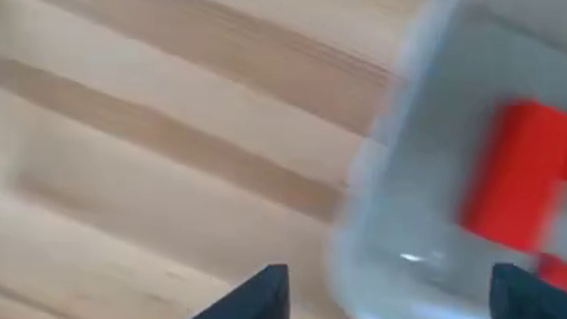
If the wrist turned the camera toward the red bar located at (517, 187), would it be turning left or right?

right

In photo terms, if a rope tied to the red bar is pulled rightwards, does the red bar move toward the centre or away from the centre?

away from the centre

